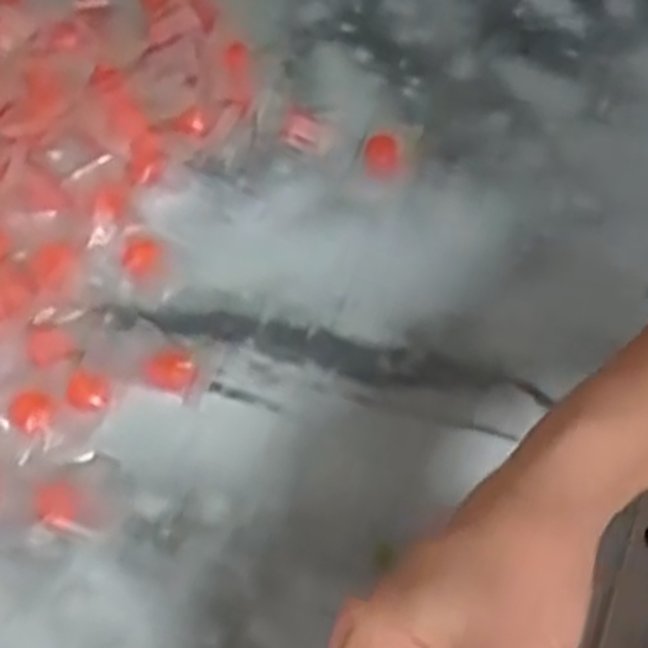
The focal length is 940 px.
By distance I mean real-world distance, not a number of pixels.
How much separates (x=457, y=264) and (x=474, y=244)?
15 mm

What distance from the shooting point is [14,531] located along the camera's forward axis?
0.446 meters

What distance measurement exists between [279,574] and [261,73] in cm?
27.2

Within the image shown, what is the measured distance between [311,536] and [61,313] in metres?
0.169

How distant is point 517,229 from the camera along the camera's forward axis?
48.9 cm

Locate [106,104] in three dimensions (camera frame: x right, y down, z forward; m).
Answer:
(-0.115, -0.117, 0.505)

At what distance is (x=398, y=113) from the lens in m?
0.522

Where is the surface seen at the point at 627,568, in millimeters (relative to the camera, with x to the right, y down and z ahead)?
(136, 109, 419)

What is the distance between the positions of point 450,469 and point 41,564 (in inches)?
7.56

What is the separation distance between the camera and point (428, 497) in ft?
1.448

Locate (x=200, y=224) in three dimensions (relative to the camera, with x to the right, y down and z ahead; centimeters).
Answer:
(-6.5, -5.3, 50.5)

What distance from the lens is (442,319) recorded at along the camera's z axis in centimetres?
47.5

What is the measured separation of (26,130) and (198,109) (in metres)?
0.089

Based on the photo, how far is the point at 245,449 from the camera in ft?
1.492

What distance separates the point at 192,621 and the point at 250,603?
27 mm

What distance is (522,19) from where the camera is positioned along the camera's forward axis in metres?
0.547

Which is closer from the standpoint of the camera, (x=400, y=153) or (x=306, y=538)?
(x=306, y=538)

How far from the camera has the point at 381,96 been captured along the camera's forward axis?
20.81 inches

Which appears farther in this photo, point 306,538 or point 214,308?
point 214,308

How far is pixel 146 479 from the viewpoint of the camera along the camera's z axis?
1.487 feet
